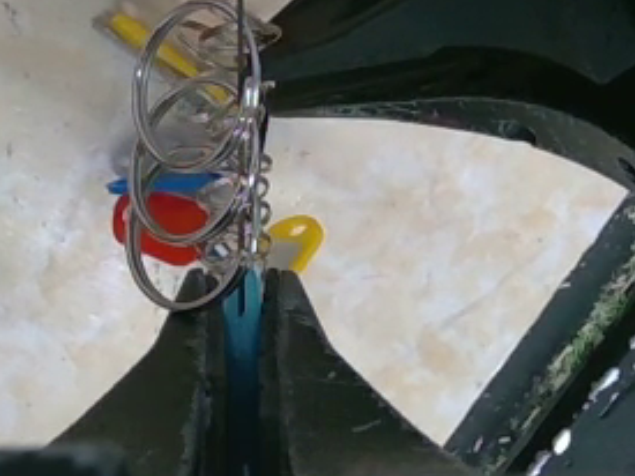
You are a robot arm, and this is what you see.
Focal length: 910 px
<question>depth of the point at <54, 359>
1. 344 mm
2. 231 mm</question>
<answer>1</answer>
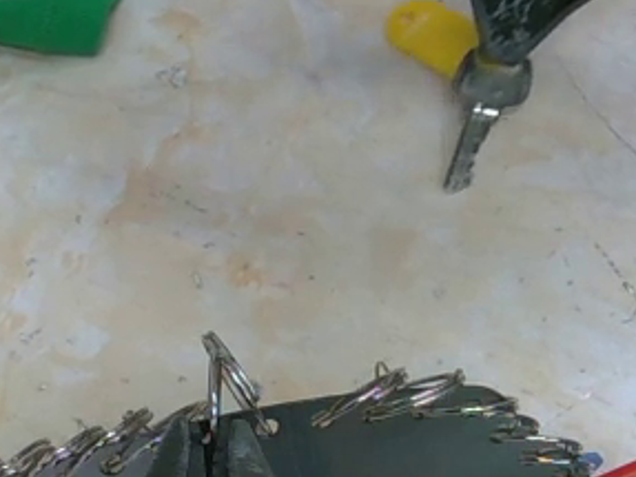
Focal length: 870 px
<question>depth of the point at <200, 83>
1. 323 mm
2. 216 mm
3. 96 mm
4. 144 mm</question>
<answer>1</answer>
